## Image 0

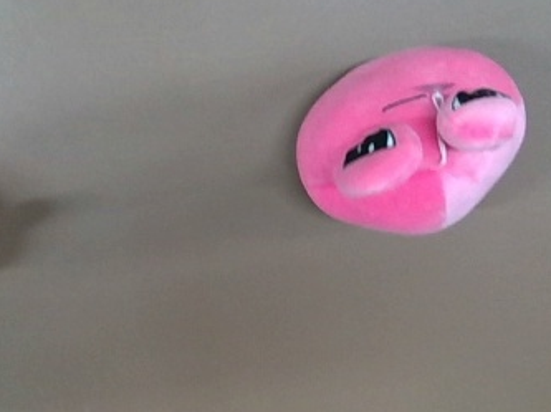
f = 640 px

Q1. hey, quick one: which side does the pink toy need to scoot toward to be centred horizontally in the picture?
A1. Left.

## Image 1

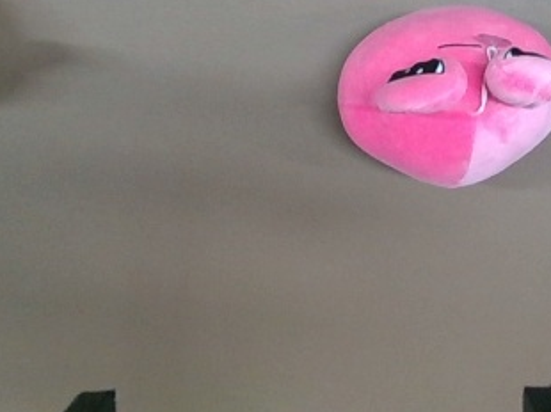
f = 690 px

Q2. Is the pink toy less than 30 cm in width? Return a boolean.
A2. True

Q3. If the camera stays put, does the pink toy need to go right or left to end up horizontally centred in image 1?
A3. Left.

